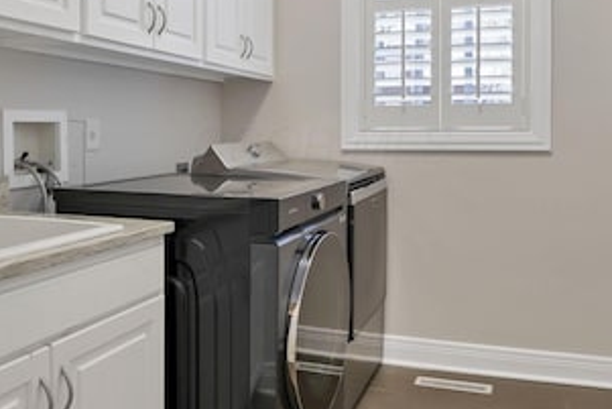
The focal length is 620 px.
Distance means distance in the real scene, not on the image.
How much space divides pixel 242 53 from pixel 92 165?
862 mm

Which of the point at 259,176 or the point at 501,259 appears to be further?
the point at 501,259

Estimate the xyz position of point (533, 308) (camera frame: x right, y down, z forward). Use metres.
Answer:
(1.03, 0.46, 2.83)

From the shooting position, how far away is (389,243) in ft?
9.81

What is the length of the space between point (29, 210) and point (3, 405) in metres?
0.91

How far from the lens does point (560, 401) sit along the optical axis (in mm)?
2622

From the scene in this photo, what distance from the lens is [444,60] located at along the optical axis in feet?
9.32

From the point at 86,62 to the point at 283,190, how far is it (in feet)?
3.03

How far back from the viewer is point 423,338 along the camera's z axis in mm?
2993

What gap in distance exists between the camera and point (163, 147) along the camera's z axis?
2676 mm

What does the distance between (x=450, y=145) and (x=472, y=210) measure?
0.32 meters

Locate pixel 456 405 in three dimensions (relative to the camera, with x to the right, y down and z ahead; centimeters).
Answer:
(61, 80, 258)

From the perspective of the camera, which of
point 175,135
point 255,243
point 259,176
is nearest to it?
point 255,243

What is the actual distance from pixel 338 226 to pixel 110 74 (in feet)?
3.35

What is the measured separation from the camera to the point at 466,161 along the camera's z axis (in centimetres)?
285

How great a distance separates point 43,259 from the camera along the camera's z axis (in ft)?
3.99

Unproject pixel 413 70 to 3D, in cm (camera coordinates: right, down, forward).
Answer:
(52, -65, 289)

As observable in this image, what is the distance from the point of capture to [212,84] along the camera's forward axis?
10.1 ft

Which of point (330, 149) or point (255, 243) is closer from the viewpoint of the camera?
point (255, 243)

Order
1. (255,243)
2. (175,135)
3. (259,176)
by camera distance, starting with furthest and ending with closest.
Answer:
(175,135), (259,176), (255,243)

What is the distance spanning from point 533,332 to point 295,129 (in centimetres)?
147

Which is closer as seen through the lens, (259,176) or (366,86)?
(259,176)

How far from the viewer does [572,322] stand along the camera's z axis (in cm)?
278
